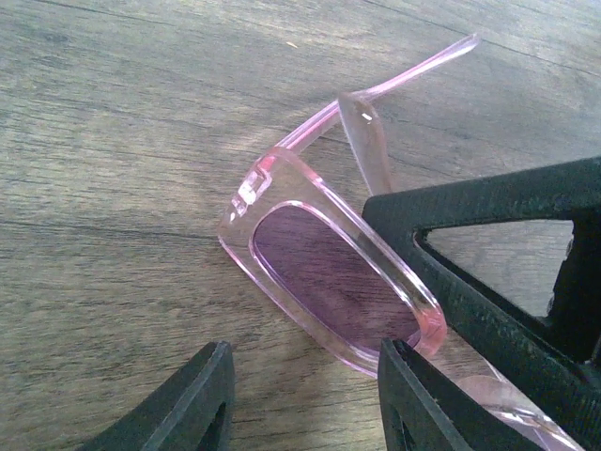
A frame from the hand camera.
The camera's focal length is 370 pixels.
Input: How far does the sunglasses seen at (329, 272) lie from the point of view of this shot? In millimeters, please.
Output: Approximately 123 mm.
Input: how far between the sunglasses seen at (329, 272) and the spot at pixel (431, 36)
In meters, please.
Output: ~0.155 m
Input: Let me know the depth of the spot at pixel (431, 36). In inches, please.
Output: 7.8 in from the camera.
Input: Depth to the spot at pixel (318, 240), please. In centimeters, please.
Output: It's about 12.6 cm away.
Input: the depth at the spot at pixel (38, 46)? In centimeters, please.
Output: The camera is 11.0 cm from the spot at pixel (38, 46).
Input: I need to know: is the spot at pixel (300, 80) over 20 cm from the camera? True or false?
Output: false
